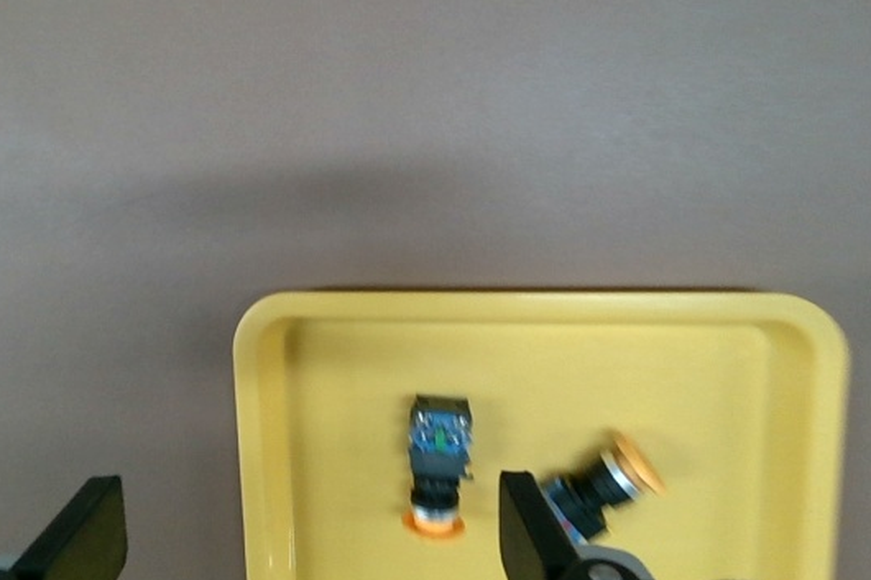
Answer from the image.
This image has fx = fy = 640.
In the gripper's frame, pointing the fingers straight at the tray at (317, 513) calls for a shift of 10 millimeters left and 140 millimeters down.
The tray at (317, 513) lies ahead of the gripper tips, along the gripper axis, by 238 millimeters.
